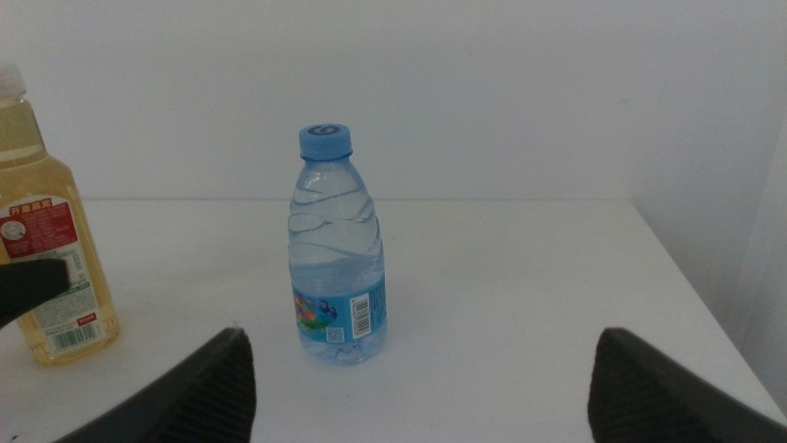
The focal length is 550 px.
Question: Project the fingertip-to-yellow juice bottle located at (69, 326) vector onto the approach axis: how long is it in millimetres? A rough figure will do. Say it as you would aloud.
Answer: Two hundred forty-one millimetres

Question: For alignment with the yellow juice bottle located at (69, 326), what lateral step should the arm take in millimetres? A rough figure will do. Say it as you would aloud.
Answer: Two hundred thirty-five millimetres to the left

